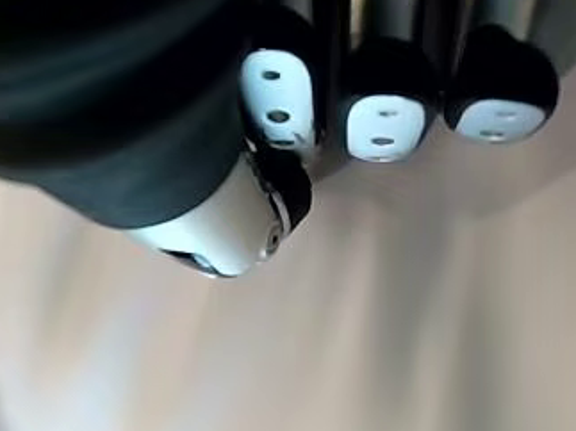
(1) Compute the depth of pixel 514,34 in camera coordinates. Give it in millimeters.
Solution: Roughly 92 mm.
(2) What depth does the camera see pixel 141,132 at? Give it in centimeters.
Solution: It's roughly 6.3 cm from the lens.
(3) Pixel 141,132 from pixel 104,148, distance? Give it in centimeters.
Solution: About 0.5 cm, straight-line.
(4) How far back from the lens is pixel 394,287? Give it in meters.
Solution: About 0.147 m.
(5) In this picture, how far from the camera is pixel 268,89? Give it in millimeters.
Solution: It's roughly 89 mm from the lens.
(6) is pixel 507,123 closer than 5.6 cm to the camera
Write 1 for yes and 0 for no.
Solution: 0
